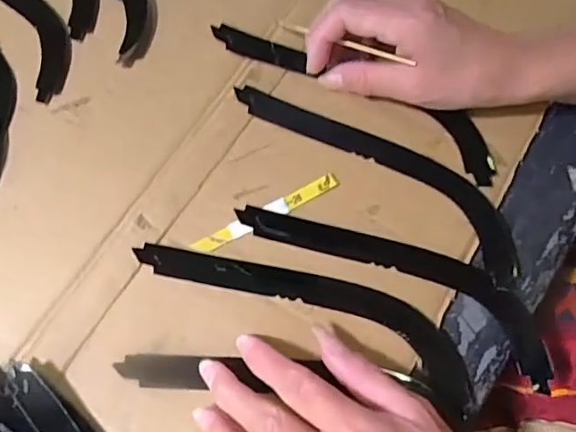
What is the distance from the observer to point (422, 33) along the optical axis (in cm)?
29.5

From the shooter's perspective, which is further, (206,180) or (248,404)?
(206,180)

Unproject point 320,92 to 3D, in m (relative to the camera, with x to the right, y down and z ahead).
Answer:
(0.021, -0.083, 0.346)

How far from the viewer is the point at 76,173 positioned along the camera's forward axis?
324 mm

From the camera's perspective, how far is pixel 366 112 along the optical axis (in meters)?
0.346

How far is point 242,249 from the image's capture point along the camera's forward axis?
308 mm

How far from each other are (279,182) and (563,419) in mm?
247

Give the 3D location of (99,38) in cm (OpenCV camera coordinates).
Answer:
(-13.3, -12.5, 35.8)

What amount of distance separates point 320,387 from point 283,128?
168 mm

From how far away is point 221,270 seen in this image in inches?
11.97

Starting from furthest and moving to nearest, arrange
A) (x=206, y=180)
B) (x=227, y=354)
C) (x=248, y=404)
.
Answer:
1. (x=206, y=180)
2. (x=227, y=354)
3. (x=248, y=404)

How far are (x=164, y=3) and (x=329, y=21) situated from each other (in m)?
0.134

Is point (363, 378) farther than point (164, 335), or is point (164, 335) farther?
point (164, 335)

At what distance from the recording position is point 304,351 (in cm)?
29.3

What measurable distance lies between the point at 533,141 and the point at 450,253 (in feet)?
0.339

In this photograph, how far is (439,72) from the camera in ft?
1.009

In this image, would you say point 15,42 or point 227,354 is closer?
point 227,354

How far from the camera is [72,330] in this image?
288mm

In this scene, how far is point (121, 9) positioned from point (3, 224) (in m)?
0.172

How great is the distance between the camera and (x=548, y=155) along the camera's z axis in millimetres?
353

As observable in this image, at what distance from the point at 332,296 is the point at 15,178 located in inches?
8.37

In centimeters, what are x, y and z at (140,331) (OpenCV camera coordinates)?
(-8.4, 6.6, 29.0)

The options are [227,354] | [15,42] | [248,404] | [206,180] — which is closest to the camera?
[248,404]
